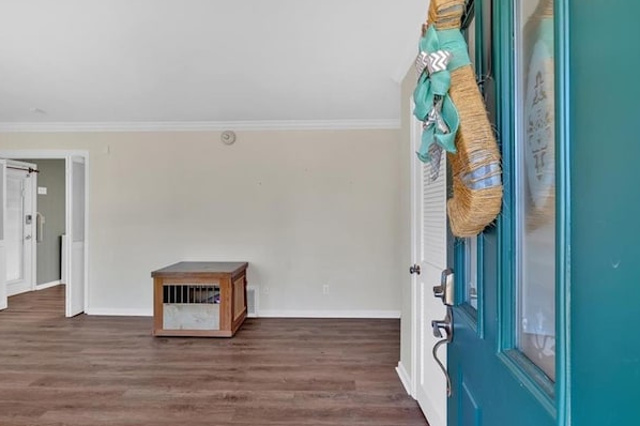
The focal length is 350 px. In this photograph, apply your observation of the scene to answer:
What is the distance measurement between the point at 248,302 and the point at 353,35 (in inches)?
122

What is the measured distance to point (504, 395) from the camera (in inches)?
26.5

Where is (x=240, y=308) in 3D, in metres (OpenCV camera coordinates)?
(-0.87, 1.05, 3.81)

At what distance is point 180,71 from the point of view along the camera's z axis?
272 cm

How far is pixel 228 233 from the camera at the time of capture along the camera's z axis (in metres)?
4.21

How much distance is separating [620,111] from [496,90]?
0.33 metres

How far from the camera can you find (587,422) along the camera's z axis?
448 millimetres

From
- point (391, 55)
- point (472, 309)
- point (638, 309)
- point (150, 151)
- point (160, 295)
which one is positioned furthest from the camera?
point (150, 151)

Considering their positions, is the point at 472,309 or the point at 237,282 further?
the point at 237,282

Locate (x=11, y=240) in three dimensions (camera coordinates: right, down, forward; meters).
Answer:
(-4.66, 0.41, 5.20)

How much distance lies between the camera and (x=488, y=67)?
739 millimetres

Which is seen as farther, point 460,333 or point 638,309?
point 460,333

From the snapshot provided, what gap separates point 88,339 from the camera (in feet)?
11.1

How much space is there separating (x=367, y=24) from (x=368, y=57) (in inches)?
17.2

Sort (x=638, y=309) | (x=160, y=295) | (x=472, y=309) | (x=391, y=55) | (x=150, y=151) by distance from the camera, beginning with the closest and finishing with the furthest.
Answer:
(x=638, y=309), (x=472, y=309), (x=391, y=55), (x=160, y=295), (x=150, y=151)

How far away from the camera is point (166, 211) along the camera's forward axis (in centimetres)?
422

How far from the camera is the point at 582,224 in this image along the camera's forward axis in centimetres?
45

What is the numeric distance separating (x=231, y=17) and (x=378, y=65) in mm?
1151

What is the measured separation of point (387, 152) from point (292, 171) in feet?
3.79

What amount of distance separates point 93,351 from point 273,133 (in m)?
2.86

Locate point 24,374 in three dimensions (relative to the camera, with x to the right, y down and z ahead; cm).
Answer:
(-230, 125, 266)

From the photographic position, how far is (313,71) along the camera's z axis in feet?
9.00

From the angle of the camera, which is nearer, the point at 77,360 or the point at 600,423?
the point at 600,423
